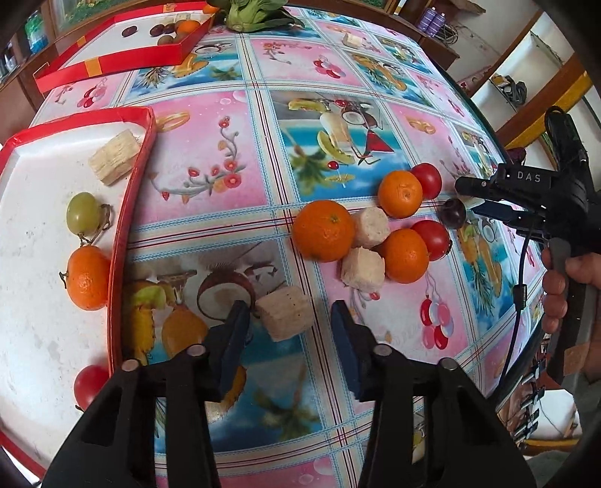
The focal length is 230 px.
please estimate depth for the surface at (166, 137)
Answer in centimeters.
15.1
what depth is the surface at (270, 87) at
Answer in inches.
7.4
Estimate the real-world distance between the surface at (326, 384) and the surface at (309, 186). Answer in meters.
0.132
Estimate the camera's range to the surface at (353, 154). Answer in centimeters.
18.1
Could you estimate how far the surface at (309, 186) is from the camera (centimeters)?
16.1
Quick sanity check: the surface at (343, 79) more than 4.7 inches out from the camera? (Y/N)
Y.
